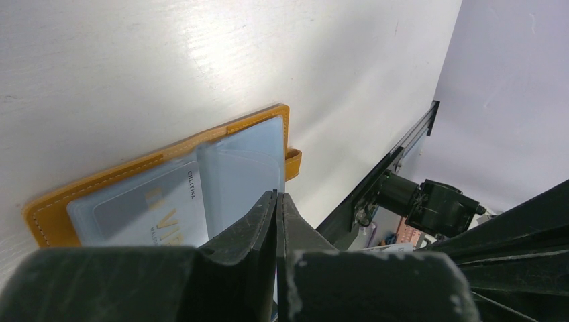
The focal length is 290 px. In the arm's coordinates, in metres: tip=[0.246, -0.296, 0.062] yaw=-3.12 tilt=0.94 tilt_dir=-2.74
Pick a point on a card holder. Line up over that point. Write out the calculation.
Card holder: pixel (46, 217)
Where the gripper would land: (221, 165)
Error right in the image ≈ -0.083 m
Error up in the image ≈ 0.015 m (as if seen from straight overhead; perspective puts the point's pixel below the landing spot)
Image right, in the arm's axes = (cos(yaw), sin(yaw)) = (cos(-3.12), sin(-3.12)) = (-1.000, -0.022)
Image up, in the arm's axes = (-sin(yaw), cos(yaw)) = (0.022, -1.000)
Move = error right × image right + error up × image up = -0.083 × (-1.000, -0.022) + 0.015 × (0.022, -1.000) = (0.083, -0.013) m
Goal = tip + move = (0.246, -0.296) + (0.083, -0.013) = (0.329, -0.309) m
Distance to move = √(0.083² + (-0.013)²) = 0.084 m
Lined up before moving (within 0.02 m)? 0.084 ≥ 0.02, so no
